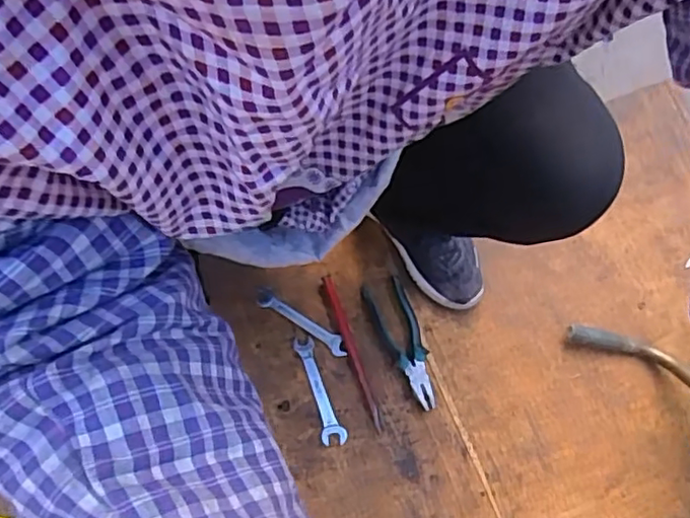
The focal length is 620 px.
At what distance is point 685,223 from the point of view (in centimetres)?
99.2

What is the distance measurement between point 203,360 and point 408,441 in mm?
601

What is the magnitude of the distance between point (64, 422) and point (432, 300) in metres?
0.689

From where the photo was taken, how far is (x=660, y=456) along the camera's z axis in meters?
0.878

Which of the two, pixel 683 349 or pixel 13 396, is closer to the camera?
pixel 13 396

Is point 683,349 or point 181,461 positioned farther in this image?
point 683,349

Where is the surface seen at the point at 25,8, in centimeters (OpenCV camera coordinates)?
(-8.5, -6.6, 18.6)

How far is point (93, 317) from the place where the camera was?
0.935 feet

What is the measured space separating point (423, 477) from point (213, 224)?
65.0 cm

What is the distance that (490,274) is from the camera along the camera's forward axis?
92.5 cm

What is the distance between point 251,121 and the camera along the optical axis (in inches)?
8.50

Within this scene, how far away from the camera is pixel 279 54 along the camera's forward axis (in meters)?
0.183

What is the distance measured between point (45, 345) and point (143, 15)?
0.472 ft

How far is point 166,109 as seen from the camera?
0.776 feet

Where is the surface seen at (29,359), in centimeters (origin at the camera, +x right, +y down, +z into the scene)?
(-13.0, 4.3, 26.9)

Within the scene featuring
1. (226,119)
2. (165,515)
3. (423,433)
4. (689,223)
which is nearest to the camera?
(226,119)

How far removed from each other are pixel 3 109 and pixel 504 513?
0.824 m

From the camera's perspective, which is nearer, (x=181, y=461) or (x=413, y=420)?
(x=181, y=461)

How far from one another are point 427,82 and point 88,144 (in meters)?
0.142

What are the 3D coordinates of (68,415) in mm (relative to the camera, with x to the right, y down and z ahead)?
(-114, 66, 265)

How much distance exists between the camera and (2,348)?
0.262m

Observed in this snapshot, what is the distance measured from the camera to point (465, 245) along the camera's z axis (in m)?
0.897

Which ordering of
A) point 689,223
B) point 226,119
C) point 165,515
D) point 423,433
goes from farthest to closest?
point 689,223
point 423,433
point 165,515
point 226,119
